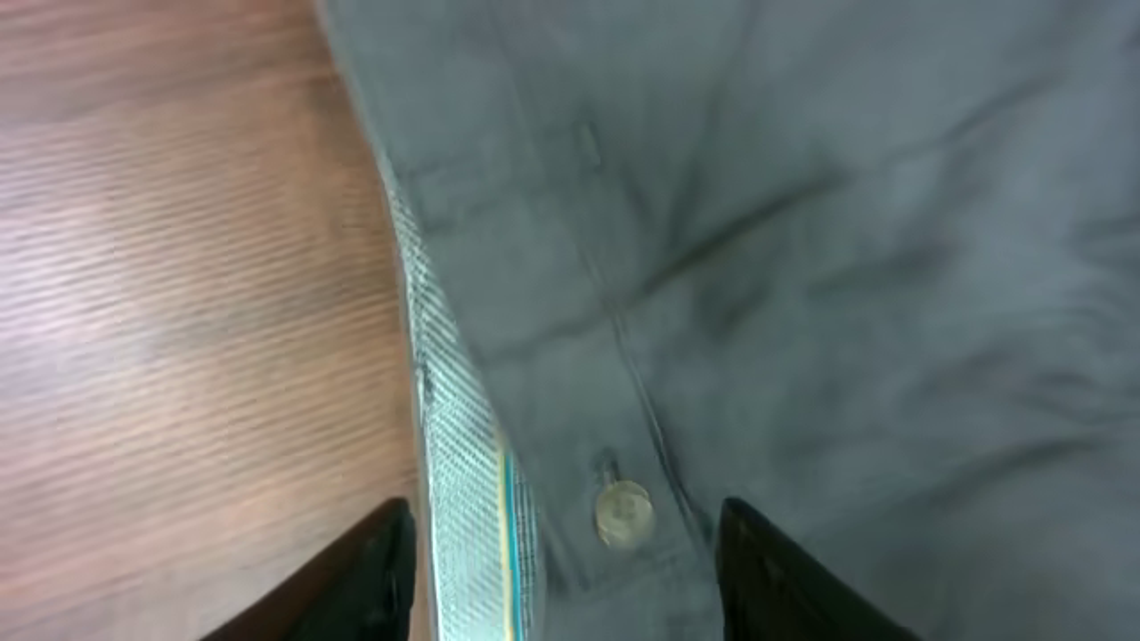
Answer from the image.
teleop here, will the metal button at (622, 517) fit between the pads at 3 centimetres open? Answer yes or no.
Answer:
Yes.
What's the distance from my viewpoint to the metal button at (622, 517) in centimeters?
Answer:
Around 16.2 centimetres.
